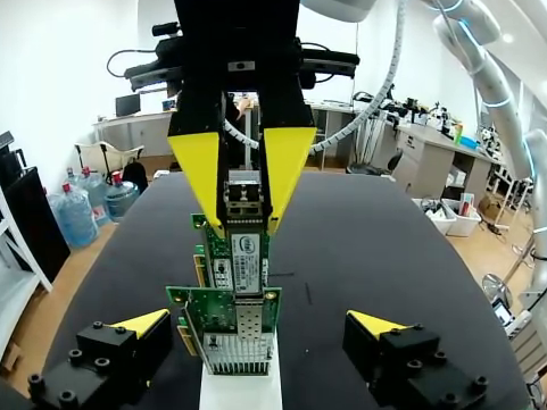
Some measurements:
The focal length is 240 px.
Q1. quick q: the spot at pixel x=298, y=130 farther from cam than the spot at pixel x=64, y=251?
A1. nope

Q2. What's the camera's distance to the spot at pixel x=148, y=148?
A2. ~2875 mm

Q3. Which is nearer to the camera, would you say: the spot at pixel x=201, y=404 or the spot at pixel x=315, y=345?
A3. the spot at pixel x=201, y=404

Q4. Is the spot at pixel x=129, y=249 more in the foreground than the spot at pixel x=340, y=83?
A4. yep

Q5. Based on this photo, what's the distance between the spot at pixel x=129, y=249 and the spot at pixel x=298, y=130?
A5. ~377 mm

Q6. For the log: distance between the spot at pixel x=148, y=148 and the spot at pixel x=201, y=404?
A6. ~3311 mm

